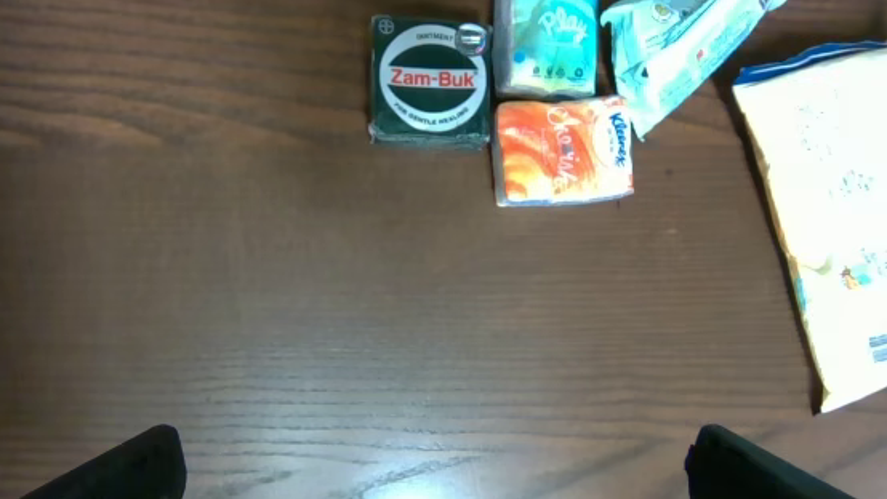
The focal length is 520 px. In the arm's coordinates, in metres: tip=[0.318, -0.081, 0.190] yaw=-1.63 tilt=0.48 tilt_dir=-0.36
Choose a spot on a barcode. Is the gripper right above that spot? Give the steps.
Barcode: at (882, 349)
Where the gripper would land: (376, 331)
Offset right in the image ≈ 0.323 m
Offset up in the image ≈ -0.014 m
Image right, in the arm's axes = (cos(yaw), sin(yaw)) = (cos(-1.63), sin(-1.63)) = (-0.059, -0.998)
Image up, in the arm's axes = (-sin(yaw), cos(yaw)) = (0.998, -0.059)
Move = offset right × image right + offset up × image up = 0.323 × (-0.059, -0.998) + (-0.014) × (0.998, -0.059) = (-0.033, -0.322) m
New position = tip + move = (0.318, -0.081) + (-0.033, -0.322) = (0.285, -0.403) m
Distance to move = √((-0.033)² + (-0.322)²) = 0.324 m
Lined up (within 0.02 m)? 0.324 ≥ 0.02, so no
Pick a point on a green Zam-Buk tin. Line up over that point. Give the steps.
Green Zam-Buk tin: at (431, 69)
Where the gripper would land: (376, 331)
Offset right in the image ≈ 0.026 m
Offset up in the image ≈ 0.139 m
Image right, in the arm's axes = (cos(yaw), sin(yaw)) = (cos(-1.63), sin(-1.63)) = (-0.059, -0.998)
Image up, in the arm's axes = (-sin(yaw), cos(yaw)) = (0.998, -0.059)
Move = offset right × image right + offset up × image up = 0.026 × (-0.059, -0.998) + 0.139 × (0.998, -0.059) = (0.137, -0.034) m
New position = tip + move = (0.318, -0.081) + (0.137, -0.034) = (0.455, -0.115) m
Distance to move = √(0.137² + (-0.034)²) = 0.141 m
Lined up before the move (within 0.02 m)? 0.141 ≥ 0.02, so no
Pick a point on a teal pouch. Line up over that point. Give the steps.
Teal pouch: at (682, 24)
Where the gripper would land: (376, 331)
Offset right in the image ≈ 0.154 m
Offset up in the image ≈ 0.163 m
Image right, in the arm's axes = (cos(yaw), sin(yaw)) = (cos(-1.63), sin(-1.63)) = (-0.059, -0.998)
Image up, in the arm's axes = (-sin(yaw), cos(yaw)) = (0.998, -0.059)
Move = offset right × image right + offset up × image up = 0.154 × (-0.059, -0.998) + 0.163 × (0.998, -0.059) = (0.154, -0.163) m
New position = tip + move = (0.318, -0.081) + (0.154, -0.163) = (0.472, -0.244) m
Distance to move = √(0.154² + (-0.163)²) = 0.224 m
Lined up before the move (within 0.02 m)? 0.224 ≥ 0.02, so no
